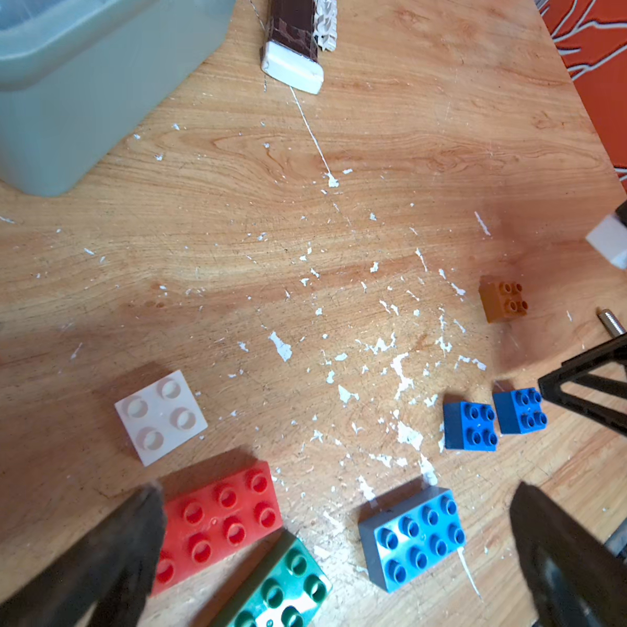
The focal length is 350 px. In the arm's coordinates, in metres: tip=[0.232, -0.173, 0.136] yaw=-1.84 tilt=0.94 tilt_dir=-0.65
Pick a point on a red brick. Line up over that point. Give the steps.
Red brick: at (218, 524)
Where the gripper would land: (243, 478)
Offset right in the image ≈ -0.010 m
Offset up in the image ≈ -0.018 m
Image right, in the arm's axes = (cos(yaw), sin(yaw)) = (cos(-1.84), sin(-1.84)) = (-0.266, -0.964)
Image up, in the arm's axes = (-sin(yaw), cos(yaw)) = (0.964, -0.266)
Move = offset right × image right + offset up × image up = -0.010 × (-0.266, -0.964) + (-0.018) × (0.964, -0.266) = (-0.015, 0.014) m
Goal = tip + move = (0.232, -0.173) + (-0.015, 0.014) = (0.217, -0.159) m
Length of the move = √((-0.015)² + 0.014²) = 0.021 m
Already lined up (within 0.02 m)? 0.021 ≥ 0.02, so no
